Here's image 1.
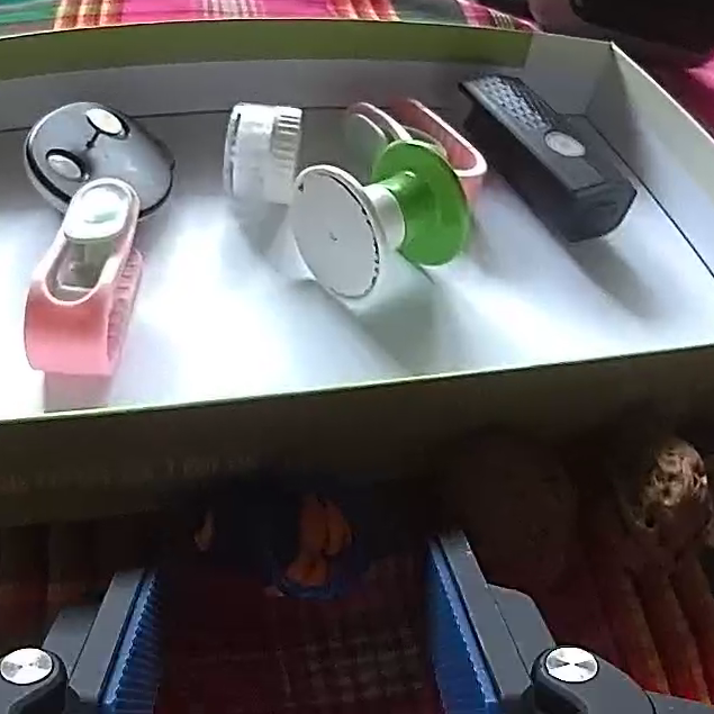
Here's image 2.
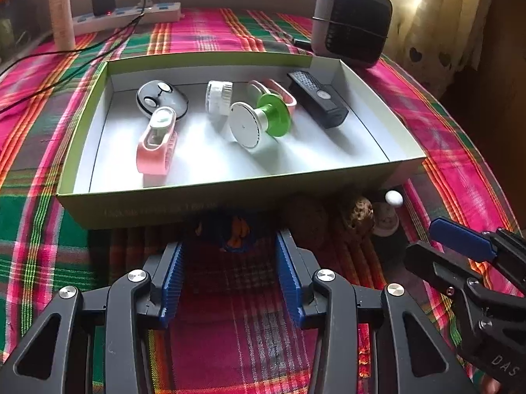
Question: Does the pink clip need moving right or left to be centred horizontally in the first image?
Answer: Right

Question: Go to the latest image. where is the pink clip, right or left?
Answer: Left

